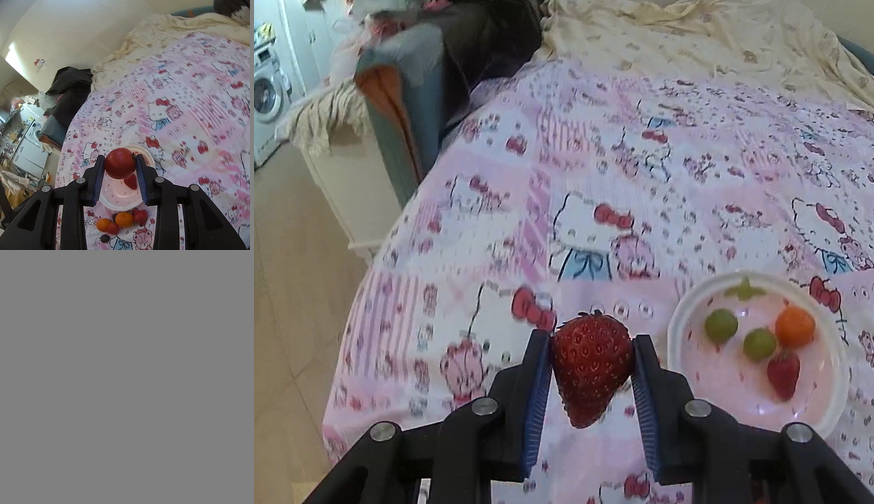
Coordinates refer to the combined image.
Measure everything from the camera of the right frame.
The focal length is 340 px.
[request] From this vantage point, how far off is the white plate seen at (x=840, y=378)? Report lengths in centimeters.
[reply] 23.3
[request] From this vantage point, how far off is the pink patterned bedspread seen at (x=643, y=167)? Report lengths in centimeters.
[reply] 45.2
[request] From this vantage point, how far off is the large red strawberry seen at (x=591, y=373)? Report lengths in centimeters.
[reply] 10.2
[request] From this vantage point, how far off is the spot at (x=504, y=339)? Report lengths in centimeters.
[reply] 27.6
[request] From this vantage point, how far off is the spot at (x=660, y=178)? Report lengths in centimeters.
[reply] 44.1
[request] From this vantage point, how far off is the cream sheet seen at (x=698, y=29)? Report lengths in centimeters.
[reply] 103.4
